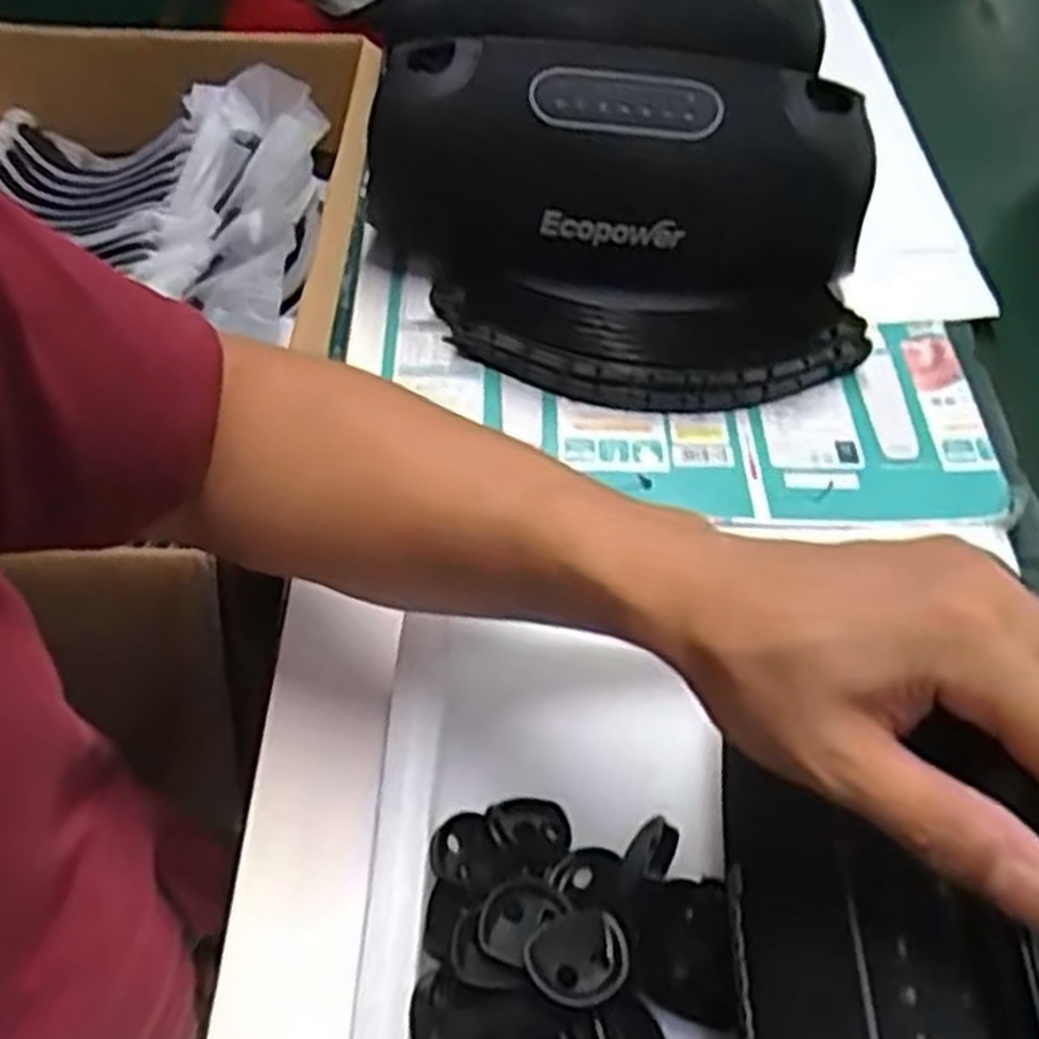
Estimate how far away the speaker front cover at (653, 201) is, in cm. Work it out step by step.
Endpoints: (367, 195), (871, 192)
Physical span ≈ 29.5 cm
Apparent span = sqrt((871 - 367)^2 + (195 - 192)^2) = 504 px
Focal length ≈ 1020 px
Depth = focal length * physical span / apparent span = 1020 * 29.5 / 504 = 59.7 cm
